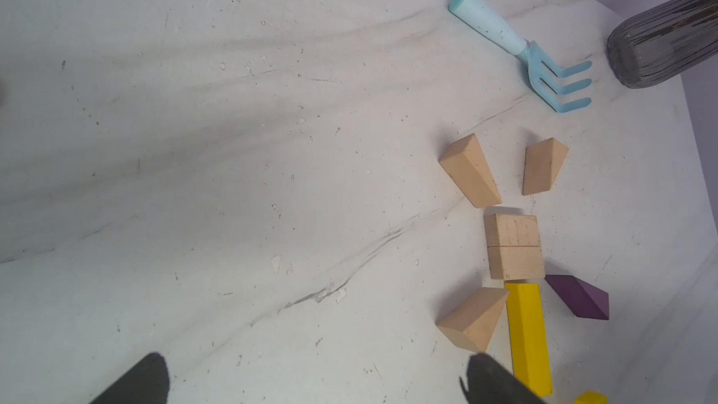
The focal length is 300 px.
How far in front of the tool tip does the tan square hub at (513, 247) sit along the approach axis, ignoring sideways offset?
0.180 meters ahead.
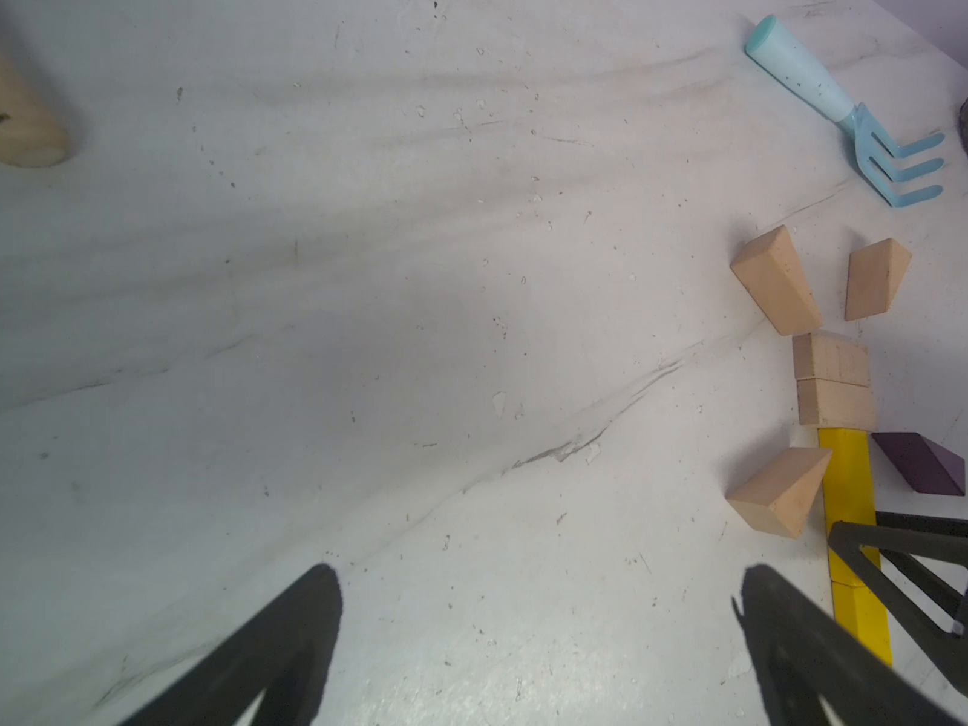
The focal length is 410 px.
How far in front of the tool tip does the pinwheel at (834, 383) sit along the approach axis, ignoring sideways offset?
0.176 meters ahead.
